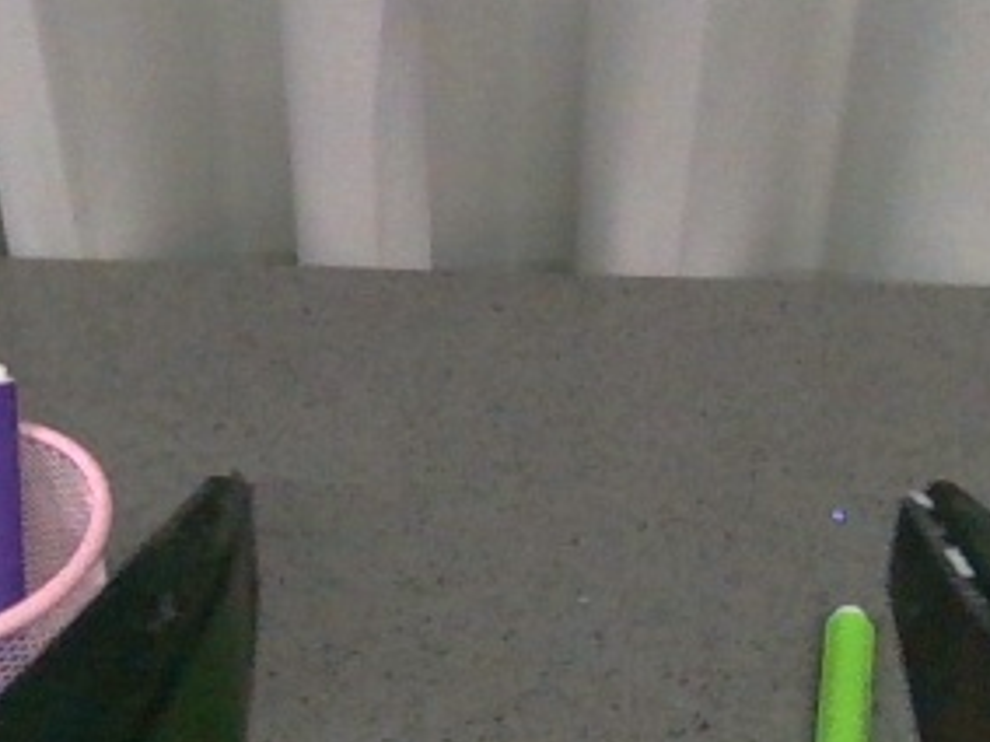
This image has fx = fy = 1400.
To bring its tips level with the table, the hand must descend 28.2 centimetres.
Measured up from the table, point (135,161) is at 4.5 centimetres.
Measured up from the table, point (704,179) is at 4.4 centimetres.
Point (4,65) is 10.7 centimetres above the table.
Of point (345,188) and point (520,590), point (520,590) is lower.
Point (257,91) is 6.9 centimetres above the table.
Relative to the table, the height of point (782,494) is 0.0 centimetres.
